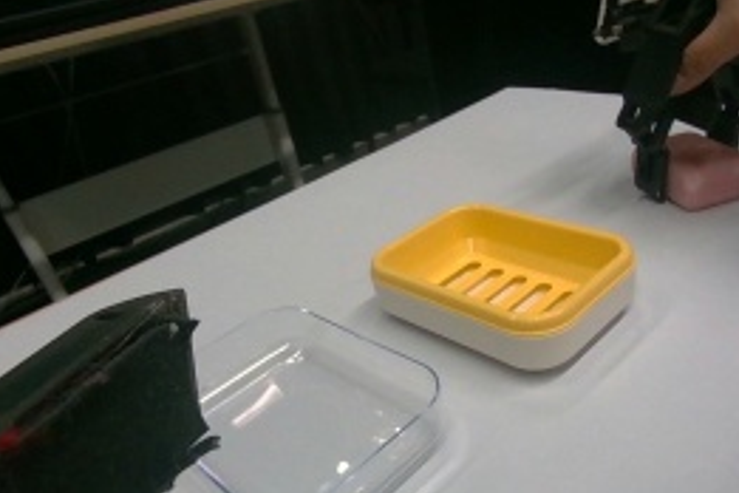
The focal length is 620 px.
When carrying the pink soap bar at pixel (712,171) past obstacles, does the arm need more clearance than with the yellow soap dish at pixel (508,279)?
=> no
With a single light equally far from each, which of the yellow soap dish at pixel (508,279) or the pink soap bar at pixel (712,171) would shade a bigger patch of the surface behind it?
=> the yellow soap dish
